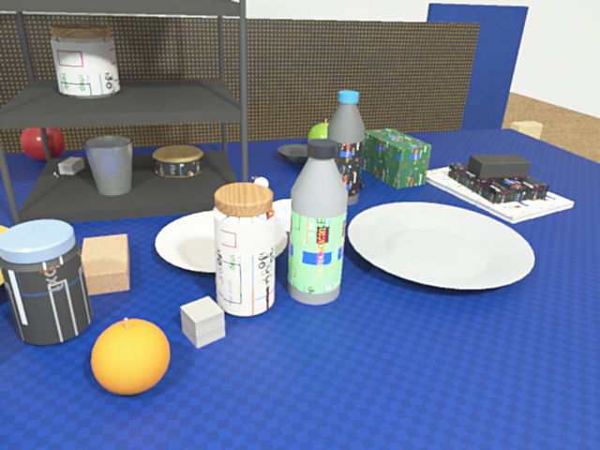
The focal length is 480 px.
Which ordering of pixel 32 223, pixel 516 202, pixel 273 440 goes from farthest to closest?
pixel 516 202 → pixel 32 223 → pixel 273 440

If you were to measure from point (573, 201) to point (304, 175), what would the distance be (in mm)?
581

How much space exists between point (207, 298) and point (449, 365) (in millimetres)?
243

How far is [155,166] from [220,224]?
1.328 feet

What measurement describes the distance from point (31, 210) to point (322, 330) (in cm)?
46.4

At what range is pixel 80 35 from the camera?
67.4cm

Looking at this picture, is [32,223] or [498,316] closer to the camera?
[32,223]

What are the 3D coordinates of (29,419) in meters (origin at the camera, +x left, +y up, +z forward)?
(0.214, -0.154, 0.382)

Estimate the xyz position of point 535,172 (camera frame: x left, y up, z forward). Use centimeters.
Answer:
(-46.8, 10.3, 95.7)

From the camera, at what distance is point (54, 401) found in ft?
1.308

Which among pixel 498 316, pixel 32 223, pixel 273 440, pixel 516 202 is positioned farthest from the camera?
pixel 516 202

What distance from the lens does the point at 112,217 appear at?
27.62 inches

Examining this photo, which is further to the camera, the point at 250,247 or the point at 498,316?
the point at 498,316

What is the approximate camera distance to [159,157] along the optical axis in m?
0.804

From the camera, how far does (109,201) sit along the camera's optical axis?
2.367ft

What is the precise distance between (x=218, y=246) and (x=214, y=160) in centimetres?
45.5

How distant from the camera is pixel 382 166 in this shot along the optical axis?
0.879m

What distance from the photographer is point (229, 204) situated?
45.1 cm

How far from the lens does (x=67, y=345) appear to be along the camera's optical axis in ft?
1.509

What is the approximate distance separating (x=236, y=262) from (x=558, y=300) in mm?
375

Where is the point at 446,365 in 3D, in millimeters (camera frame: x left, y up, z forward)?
(-139, -132, 455)

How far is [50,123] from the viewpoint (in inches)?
24.59
